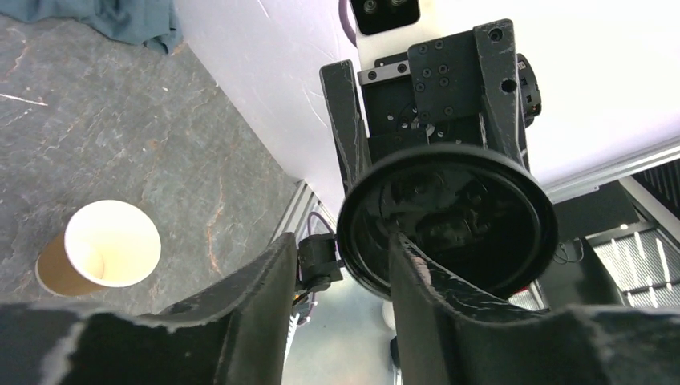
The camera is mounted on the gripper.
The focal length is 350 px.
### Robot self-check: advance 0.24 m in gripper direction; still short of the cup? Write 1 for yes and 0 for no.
0

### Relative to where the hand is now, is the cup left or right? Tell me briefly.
From what I can see, left.

